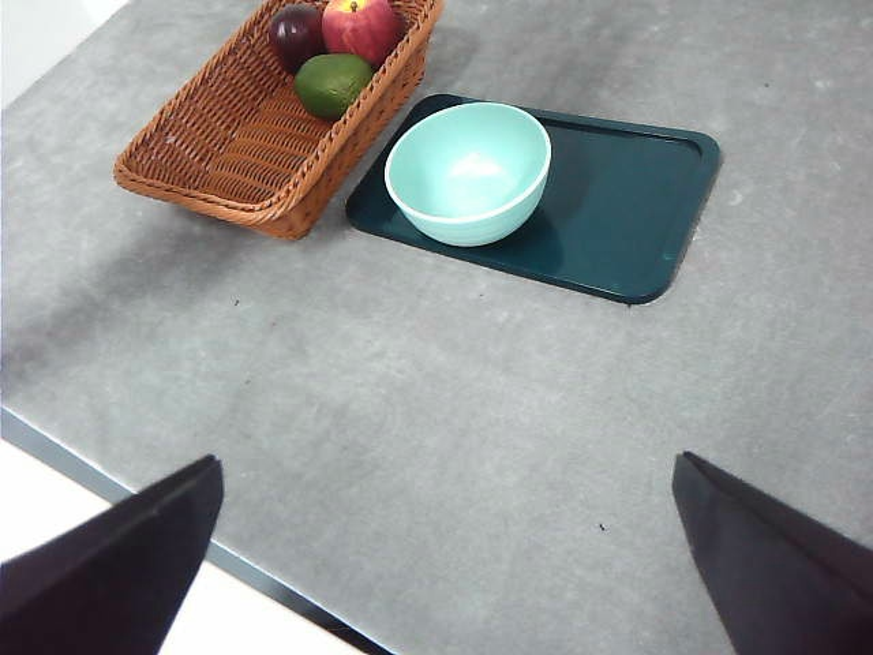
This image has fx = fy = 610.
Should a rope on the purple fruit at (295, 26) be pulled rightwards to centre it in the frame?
Yes

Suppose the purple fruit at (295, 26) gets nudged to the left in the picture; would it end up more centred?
No

